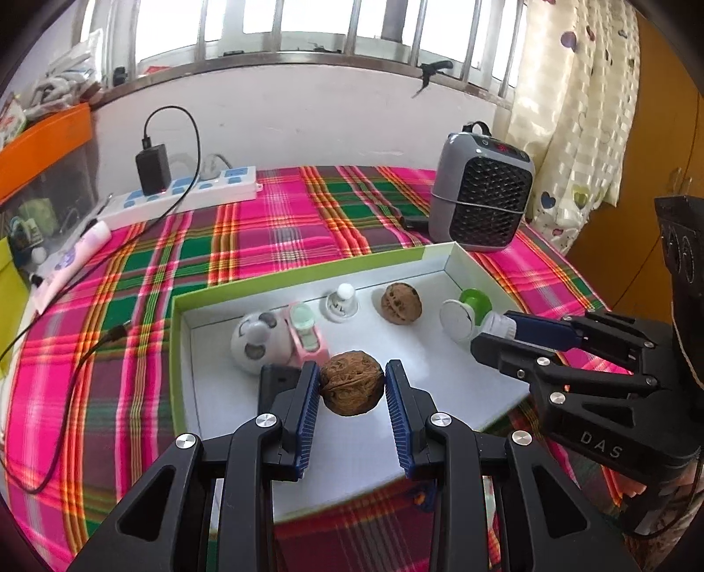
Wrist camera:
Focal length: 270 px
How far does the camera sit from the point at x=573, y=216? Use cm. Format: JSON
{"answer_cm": 57.5}
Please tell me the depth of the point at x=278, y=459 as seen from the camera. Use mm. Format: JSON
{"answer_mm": 66}
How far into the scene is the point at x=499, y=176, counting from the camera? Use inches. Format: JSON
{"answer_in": 8.8}
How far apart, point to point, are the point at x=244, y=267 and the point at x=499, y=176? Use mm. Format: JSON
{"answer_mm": 264}
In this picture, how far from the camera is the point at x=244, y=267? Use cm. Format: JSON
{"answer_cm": 23.3}
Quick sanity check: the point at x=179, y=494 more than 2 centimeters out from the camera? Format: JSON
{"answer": true}
